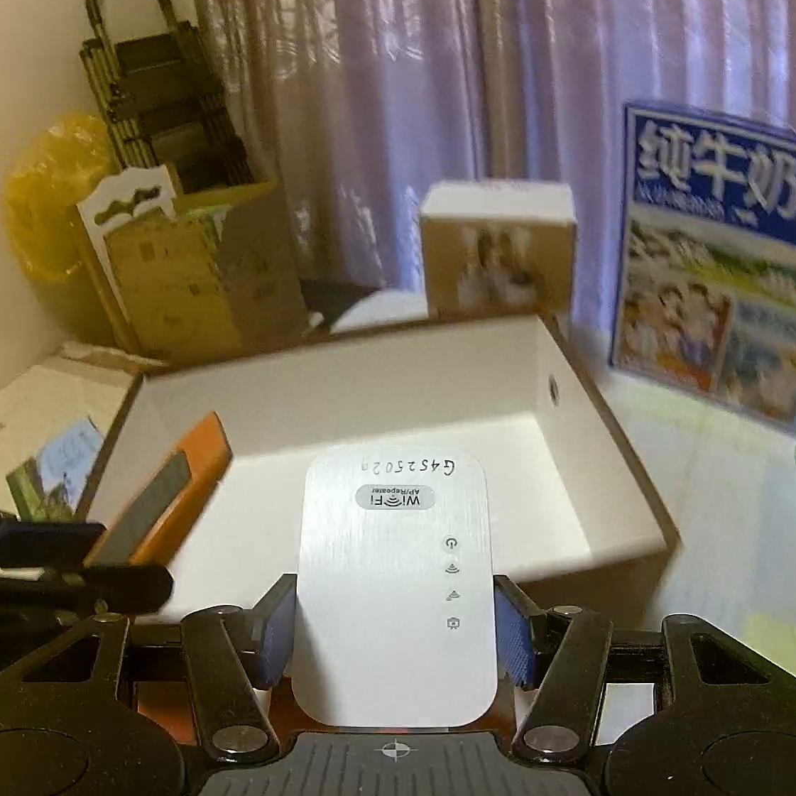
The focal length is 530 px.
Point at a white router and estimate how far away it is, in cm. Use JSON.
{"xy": [394, 638], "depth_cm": 12.3}
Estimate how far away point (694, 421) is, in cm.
45.4
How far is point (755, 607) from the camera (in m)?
0.31
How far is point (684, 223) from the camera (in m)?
0.38
